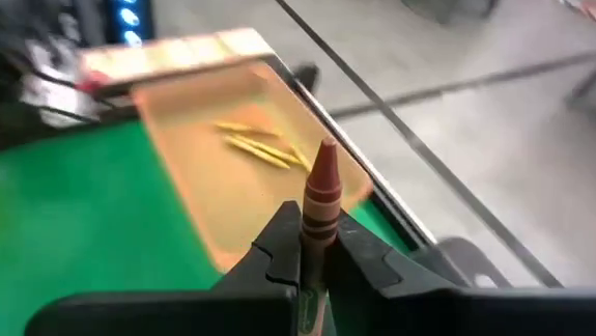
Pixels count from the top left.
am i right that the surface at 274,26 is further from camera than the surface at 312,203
yes
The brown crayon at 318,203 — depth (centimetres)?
7.7 centimetres
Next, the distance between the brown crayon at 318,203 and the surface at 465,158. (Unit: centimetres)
194.2 centimetres
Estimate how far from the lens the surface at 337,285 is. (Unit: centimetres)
8.5 centimetres
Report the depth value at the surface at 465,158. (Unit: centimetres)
180.4 centimetres
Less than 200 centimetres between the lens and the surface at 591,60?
no
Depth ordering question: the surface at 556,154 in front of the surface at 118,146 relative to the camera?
no
